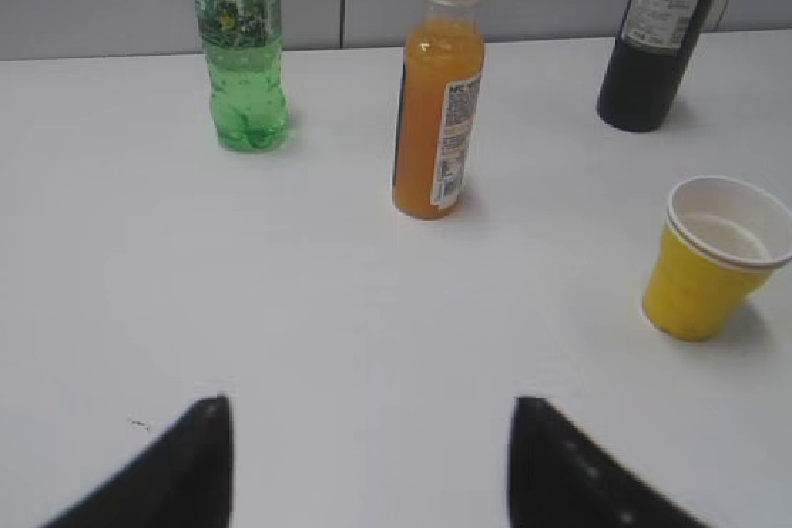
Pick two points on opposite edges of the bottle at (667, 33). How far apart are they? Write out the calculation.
True size ≈ 5.6 cm
Edge pixels: (625, 19), (695, 43)
Size in pixels = √((695 − 625)² + (43 − 19)²) = 74 px
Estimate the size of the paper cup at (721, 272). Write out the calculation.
True size ≈ 9.8 cm
Edge pixels: (705, 337), (744, 182)
Size in pixels = √((744 − 705)² + (337 − 182)²) = 160 px
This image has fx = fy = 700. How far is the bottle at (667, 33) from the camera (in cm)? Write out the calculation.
Distance from the camera = focal length × true size / size in pixels = 700 × 5.6 / 74 = 53.0 cm
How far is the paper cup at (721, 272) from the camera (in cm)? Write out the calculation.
Distance from the camera = focal length × true size / size in pixels = 700 × 9.8 / 160 = 42.9 cm
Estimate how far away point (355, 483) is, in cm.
37.4
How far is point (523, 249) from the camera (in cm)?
50.7
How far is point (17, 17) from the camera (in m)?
0.624
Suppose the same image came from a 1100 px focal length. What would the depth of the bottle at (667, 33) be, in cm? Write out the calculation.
Distance from the camera = focal length × true size / size in pixels = 1100 × 5.6 / 74 = 83.2 cm
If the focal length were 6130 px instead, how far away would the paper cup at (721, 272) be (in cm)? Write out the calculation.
Distance from the camera = focal length × true size / size in pixels = 6130 × 9.8 / 160 = 375.5 cm
